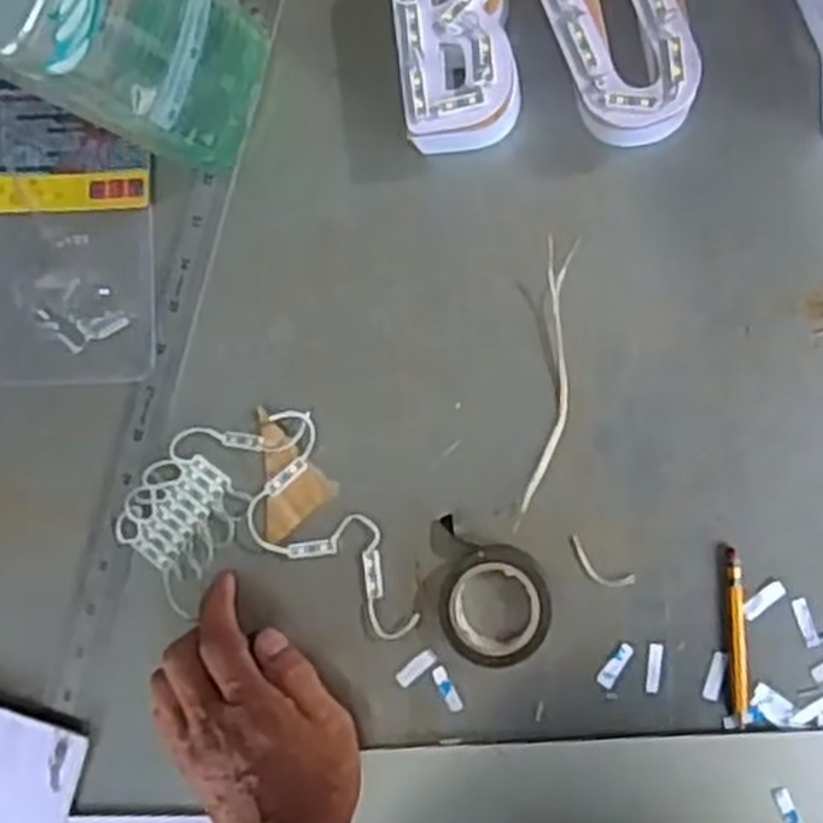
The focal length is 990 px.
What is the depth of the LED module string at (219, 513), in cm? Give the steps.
Opposite edges: (114, 534), (382, 534)
Physical span across the view ≈ 15.0 cm
Span in the image = 382 - 114 = 268 px
Depth = focal length * physical span / span in the image = 990 * 15.0 / 268 = 55.4 cm
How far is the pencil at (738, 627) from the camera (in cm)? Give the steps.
Opposite edges: (732, 548), (742, 727)
Physical span across the view ≈ 9.6 cm
Span in the image = sqrt((742 - 732)^2 + (727 - 548)^2) = 179 px
Depth = focal length * physical span / span in the image = 990 * 9.6 / 179 = 53.1 cm
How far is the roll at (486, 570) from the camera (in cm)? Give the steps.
Opposite edges: (442, 518), (523, 661)
Physical span across the view ≈ 8.9 cm
Span in the image = sqrt((523 - 442)^2 + (661 - 518)^2) = 164 px
Depth = focal length * physical span / span in the image = 990 * 8.9 / 164 = 53.7 cm
